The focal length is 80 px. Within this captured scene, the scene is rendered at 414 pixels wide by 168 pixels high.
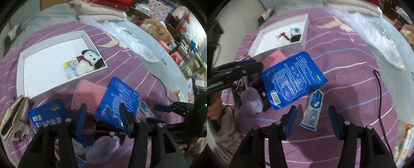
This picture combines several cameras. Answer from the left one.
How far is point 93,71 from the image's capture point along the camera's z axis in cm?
18.3

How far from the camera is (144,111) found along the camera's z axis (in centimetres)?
18.7

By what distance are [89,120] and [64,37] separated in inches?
11.12

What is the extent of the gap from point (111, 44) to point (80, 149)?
1.062 ft

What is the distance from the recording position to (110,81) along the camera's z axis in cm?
21.7

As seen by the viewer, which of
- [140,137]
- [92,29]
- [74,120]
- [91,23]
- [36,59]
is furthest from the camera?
[91,23]

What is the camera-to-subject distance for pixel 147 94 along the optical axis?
0.213 meters

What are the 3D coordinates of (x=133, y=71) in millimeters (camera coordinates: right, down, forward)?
(100, -45, 238)

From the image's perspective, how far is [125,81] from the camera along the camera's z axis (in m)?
0.218

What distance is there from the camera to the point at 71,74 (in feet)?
0.612

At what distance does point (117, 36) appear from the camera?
371mm

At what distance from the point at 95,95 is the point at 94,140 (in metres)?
0.091

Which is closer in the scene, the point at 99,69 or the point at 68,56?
the point at 99,69

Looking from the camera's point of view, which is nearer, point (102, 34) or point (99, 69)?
point (99, 69)

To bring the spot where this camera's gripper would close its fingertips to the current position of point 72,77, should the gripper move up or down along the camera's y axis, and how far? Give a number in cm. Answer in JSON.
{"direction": "up", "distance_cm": 5.4}

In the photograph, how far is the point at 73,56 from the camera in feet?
0.760

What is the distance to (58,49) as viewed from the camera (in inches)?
8.98

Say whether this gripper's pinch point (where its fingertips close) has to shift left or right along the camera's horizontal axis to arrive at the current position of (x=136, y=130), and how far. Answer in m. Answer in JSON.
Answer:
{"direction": "right", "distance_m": 0.033}

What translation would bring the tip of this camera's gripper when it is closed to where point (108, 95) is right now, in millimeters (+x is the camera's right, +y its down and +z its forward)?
(13, -12, 40)

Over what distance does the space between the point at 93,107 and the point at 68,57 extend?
0.177m

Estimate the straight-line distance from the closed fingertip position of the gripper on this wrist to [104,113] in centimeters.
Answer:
2.6

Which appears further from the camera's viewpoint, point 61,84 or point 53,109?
point 61,84

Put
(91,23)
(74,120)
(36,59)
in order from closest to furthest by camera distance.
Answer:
1. (74,120)
2. (36,59)
3. (91,23)

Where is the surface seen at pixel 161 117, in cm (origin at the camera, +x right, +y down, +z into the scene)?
(19.5, 10.7, 19.3)

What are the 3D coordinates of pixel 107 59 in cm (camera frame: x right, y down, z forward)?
(1.5, -8.0, 24.0)

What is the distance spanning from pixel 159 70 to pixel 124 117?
539mm

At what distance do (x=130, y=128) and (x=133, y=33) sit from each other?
785 millimetres
